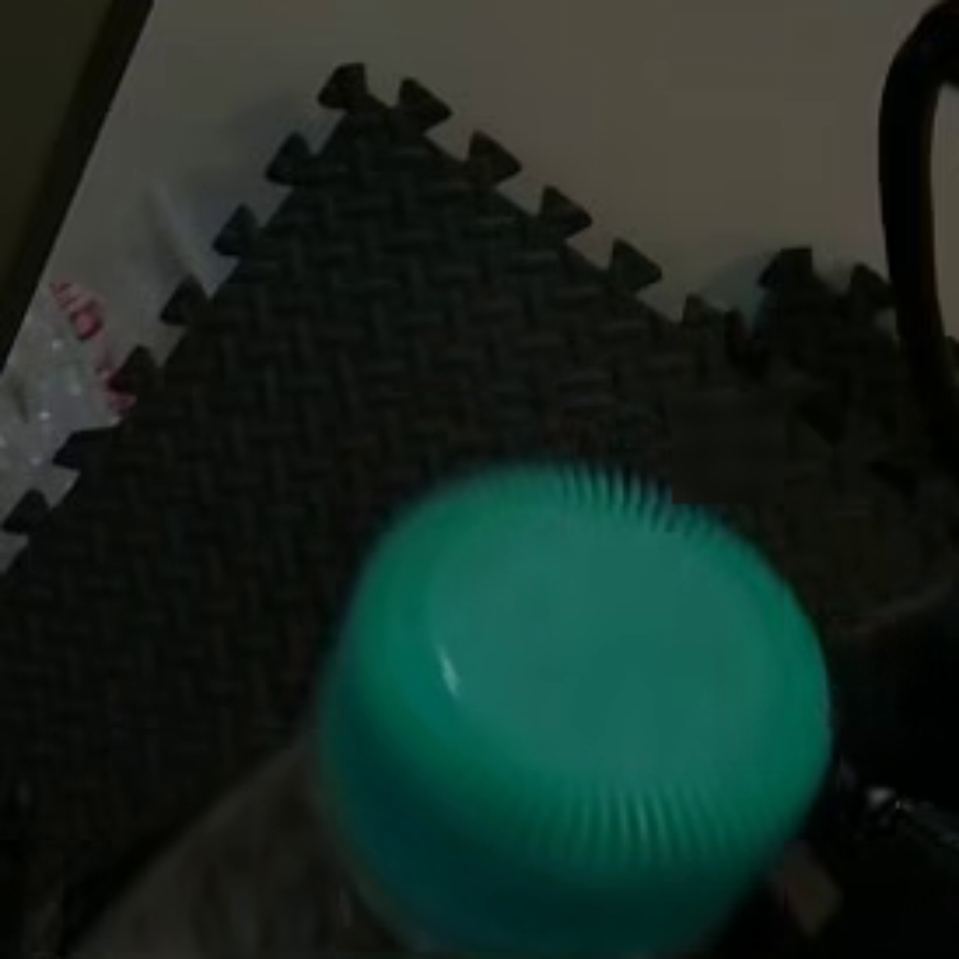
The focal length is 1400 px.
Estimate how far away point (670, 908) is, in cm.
8.4
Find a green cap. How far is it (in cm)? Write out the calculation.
Pixel: (579, 712)
Opposite edges: (334, 634), (800, 825)
Size in the image = √((800 - 334)² + (825 - 634)²) = 504 px
Actual size ≈ 3.1 cm
Depth = focal length · actual size / size in the image = 1400 · 3.1 / 504 = 8.6 cm
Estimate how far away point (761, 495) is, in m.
0.811
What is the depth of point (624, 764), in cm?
8.2
